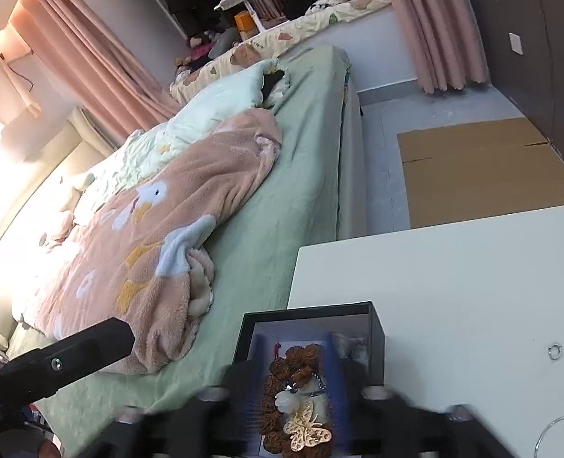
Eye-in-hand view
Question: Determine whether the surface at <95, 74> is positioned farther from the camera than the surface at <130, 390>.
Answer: yes

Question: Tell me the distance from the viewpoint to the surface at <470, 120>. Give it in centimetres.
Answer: ~105.3 centimeters

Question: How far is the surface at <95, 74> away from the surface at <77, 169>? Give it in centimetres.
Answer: ~78.3 centimeters

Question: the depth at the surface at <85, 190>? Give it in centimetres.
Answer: ~122.7 centimeters

